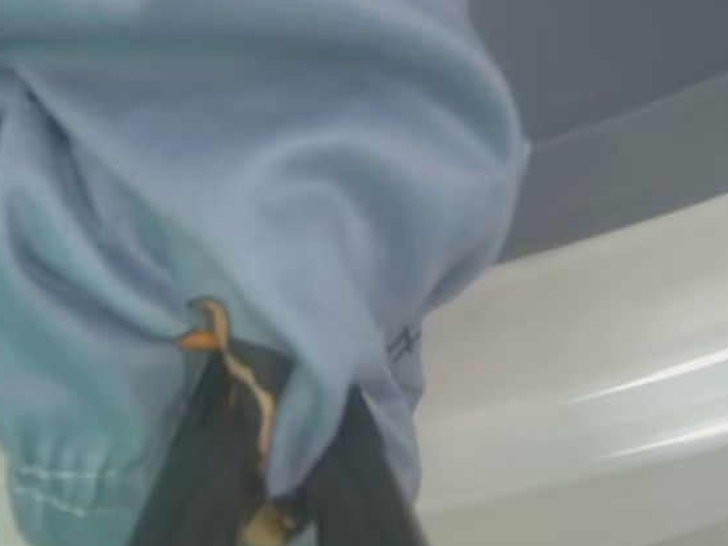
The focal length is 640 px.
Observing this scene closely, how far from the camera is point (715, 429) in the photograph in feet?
0.53

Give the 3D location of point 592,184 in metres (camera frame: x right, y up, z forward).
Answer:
(0.034, 0.014, 0.102)

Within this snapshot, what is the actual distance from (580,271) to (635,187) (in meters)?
0.02

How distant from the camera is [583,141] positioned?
96 mm

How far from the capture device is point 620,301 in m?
0.13

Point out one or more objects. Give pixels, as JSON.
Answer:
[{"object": "light-blue printed fabric garment", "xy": [192, 123]}]

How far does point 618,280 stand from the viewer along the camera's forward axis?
127 mm

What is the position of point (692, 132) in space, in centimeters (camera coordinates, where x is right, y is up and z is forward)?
(4.6, 2.0, 9.5)

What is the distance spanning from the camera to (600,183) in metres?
0.10

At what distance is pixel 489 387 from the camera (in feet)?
0.50

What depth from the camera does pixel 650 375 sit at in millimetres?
156

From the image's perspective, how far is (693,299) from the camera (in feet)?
0.45

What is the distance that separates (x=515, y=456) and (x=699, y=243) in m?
0.07
